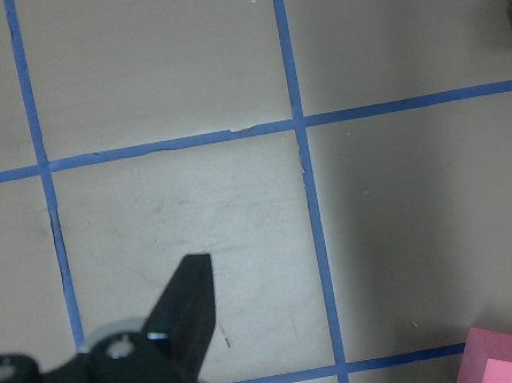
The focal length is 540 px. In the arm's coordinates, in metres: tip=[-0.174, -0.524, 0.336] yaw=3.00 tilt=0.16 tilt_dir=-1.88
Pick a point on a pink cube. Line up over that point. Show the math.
Pink cube: pixel (505, 375)
Going straight down, the gripper lands at: (347, 157)
Error right in the picture ≈ 0.128 m
Error up in the picture ≈ -0.180 m
Picture right, in the arm's axes = (cos(yaw), sin(yaw)) = (cos(3.00), sin(3.00)) = (-0.990, 0.141)
Picture up, in the arm's axes = (-sin(yaw), cos(yaw)) = (-0.141, -0.990)
Move = error right * picture right + error up * picture up = 0.128 * (-0.990, 0.141) + (-0.180) * (-0.141, -0.990) = (-0.101, 0.196) m
New position = tip + move = (-0.174, -0.524) + (-0.101, 0.196) = (-0.275, -0.328) m
Length of the move = sqrt((-0.101)^2 + 0.196^2) = 0.220 m
Lined up before the move (within 0.02 m)? 0.220 >= 0.02, so no
